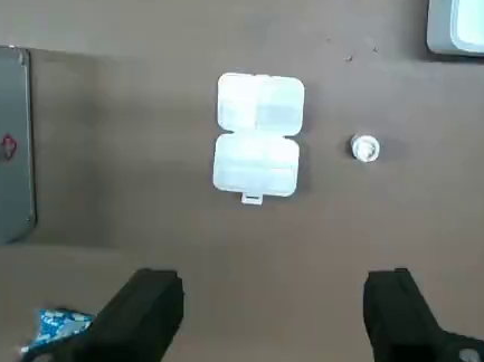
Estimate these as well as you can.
- measured depth of the white plastic medicine box at (259, 107): 55.6 cm
- width of the white plastic medicine box at (259, 107): 9.7 cm
